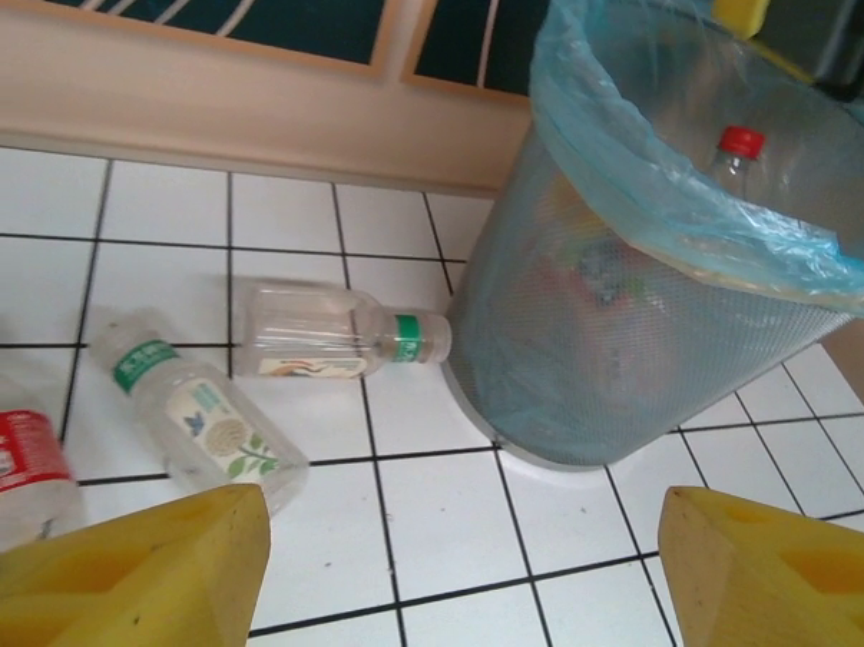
1. Is a left pan the correct fix for the labelled bottle seen at column 215, row 438 being off-centre?
yes
2. Where would you grab the labelled bottle seen at column 215, row 438, its right or left side, to pull it in toward the middle of the image?
right
3. If one sentence says the bin seen at column 628, row 292 is not left of centre and another says the bin seen at column 628, row 292 is not right of centre, which sentence is correct, the first or the second?
the first
